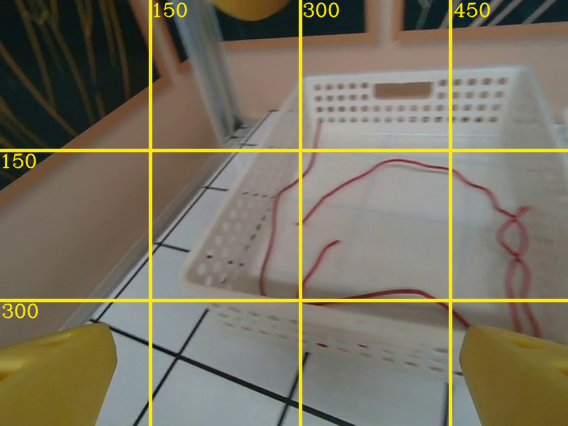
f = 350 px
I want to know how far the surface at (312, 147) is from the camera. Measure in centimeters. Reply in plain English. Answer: The camera's distance to the surface at (312, 147) comes out to 46.4 centimetres.
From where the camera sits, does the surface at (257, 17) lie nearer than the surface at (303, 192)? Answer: nope
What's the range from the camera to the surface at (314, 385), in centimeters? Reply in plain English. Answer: The distance from the camera to the surface at (314, 385) is 25.0 centimetres.
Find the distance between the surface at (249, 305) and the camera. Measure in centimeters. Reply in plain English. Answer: The estimated depth of the surface at (249, 305) from the camera is 21.8 centimetres.
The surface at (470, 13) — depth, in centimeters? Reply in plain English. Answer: The scene depth at the surface at (470, 13) is 38.4 centimetres.
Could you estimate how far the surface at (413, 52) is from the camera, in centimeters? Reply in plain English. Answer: The surface at (413, 52) has a depth from the camera of 43.4 centimetres.
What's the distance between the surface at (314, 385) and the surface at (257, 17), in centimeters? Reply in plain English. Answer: Going straight from the surface at (314, 385) to the surface at (257, 17) covers 45.8 centimetres.
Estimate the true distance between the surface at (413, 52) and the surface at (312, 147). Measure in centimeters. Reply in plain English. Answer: The surface at (413, 52) and the surface at (312, 147) sit about 16.9 centimetres from each other.
